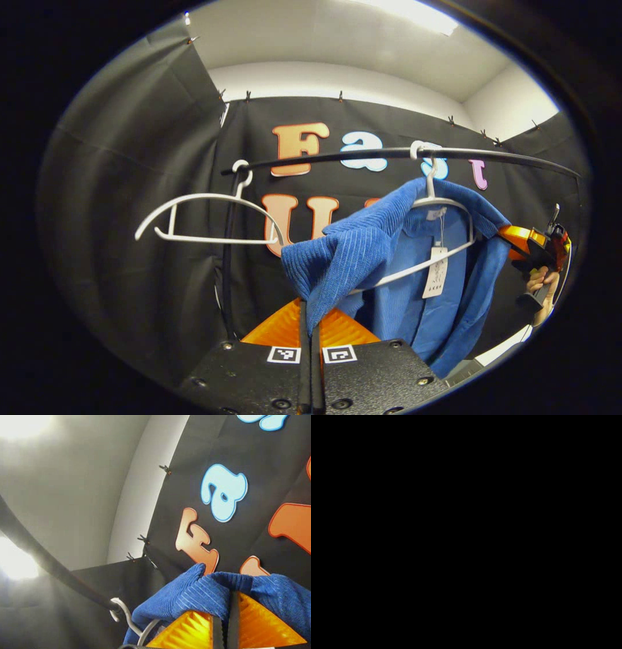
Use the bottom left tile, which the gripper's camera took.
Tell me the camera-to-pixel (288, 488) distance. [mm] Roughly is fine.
544 millimeters.

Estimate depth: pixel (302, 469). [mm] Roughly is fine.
484 millimeters.

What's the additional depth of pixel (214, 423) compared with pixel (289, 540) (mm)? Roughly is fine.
242 millimeters.

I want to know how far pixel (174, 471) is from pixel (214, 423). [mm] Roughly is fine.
412 millimeters.

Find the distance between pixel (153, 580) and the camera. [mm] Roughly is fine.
1293 millimeters.

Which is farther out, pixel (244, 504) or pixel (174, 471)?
Pixel (174, 471).

